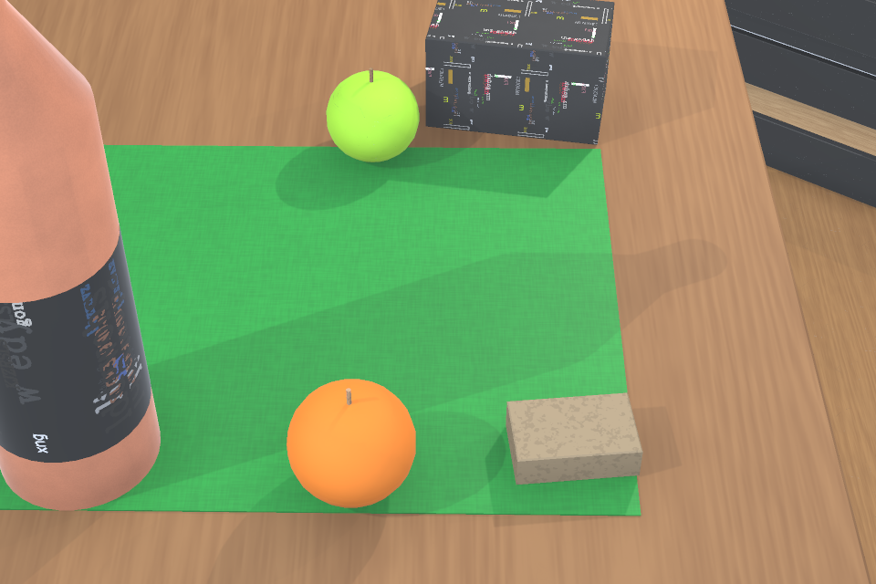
Prompt: Give the range difference of pixel [429, 0] relative to pixel [531, 32]. (in mm) Roughly is fine.
Response: About 162 millimeters.

Prompt: Please tell me the depth of pixel [90, 19] as seen from the camera. (in mm) Roughly is fine.
Response: About 1123 millimeters.

Prompt: Quick one: depth of the box seen at [573, 438], in mm? Roughly is fine.
Response: About 795 millimeters.

Prompt: For this photo, is pixel [338, 548] or pixel [728, 62] closer to the camera?
Response: Pixel [338, 548].

Prompt: Compute the depth of pixel [808, 485] in camera coordinates. (in mm) Roughly is fine.
Response: About 800 millimeters.

Prompt: the depth at pixel [93, 309], in mm? Roughly is fine.
Response: About 703 millimeters.

